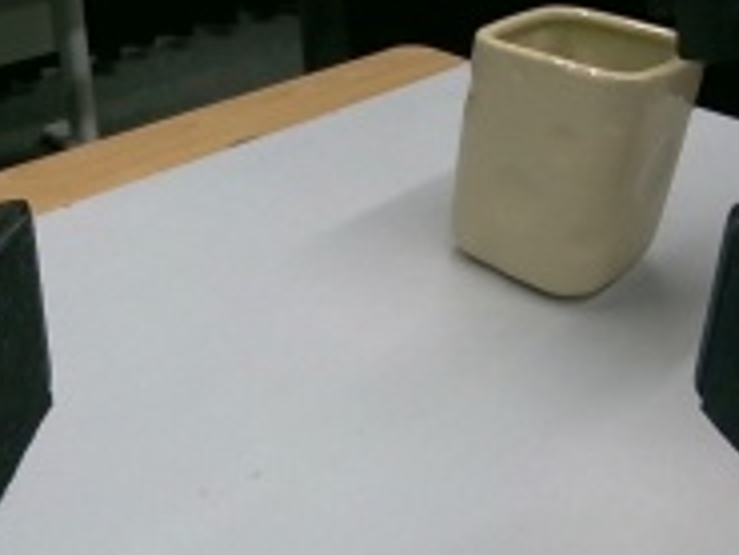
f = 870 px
[request] Give the depth of the spot at pixel [393, 341] relative to the camera. [millimetres]
[reply] 369
[request] Depth reading at the spot at pixel [733, 245]? [millimetres]
[reply] 106
[request] What's the range from the camera to the spot at pixel [457, 61]? [millimetres]
[reply] 707
[request] What's the range from the camera to the spot at pixel [377, 481]? [millimetres]
[reply] 301
[request] how far away is the spot at pixel [77, 129] from the camera in this shot
[millimetres]
[reply] 1879
[request] I want the one farther from the camera, the spot at pixel [721, 545] or the spot at pixel [309, 257].
[reply] spot at pixel [309, 257]
